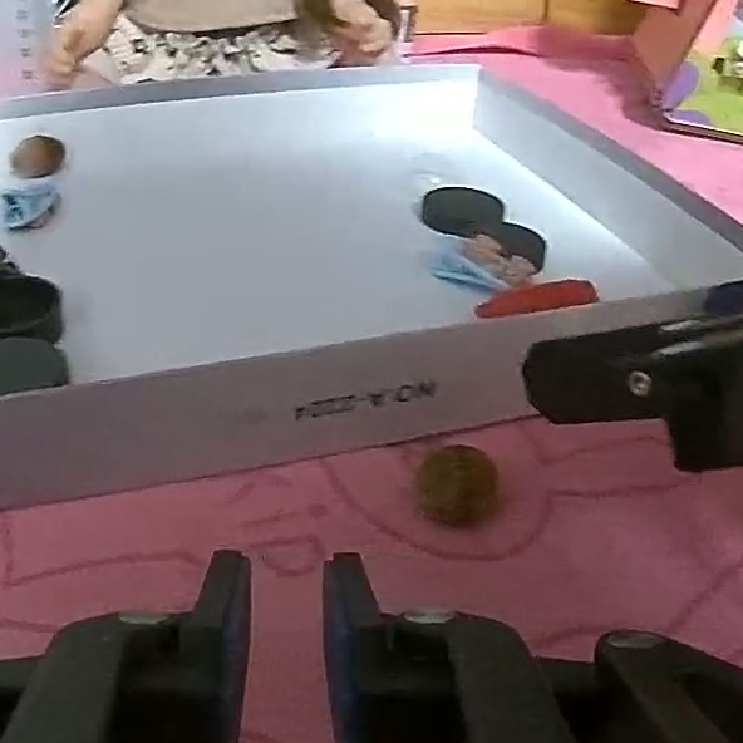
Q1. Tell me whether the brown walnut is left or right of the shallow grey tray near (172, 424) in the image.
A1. Right

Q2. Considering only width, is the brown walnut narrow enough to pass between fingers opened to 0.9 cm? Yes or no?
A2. No

